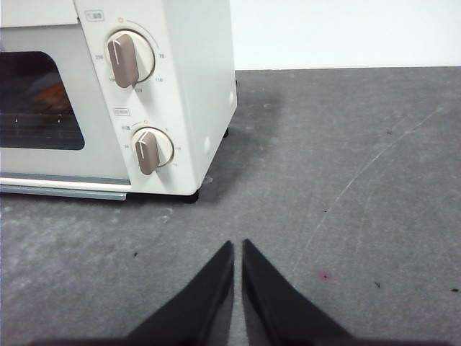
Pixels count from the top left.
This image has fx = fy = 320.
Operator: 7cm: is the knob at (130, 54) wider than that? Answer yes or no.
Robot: No
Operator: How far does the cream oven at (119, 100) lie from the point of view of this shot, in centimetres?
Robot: 25.7cm
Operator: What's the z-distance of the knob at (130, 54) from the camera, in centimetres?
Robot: 22.5cm
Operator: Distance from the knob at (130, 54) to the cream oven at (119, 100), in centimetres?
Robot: 4.4cm
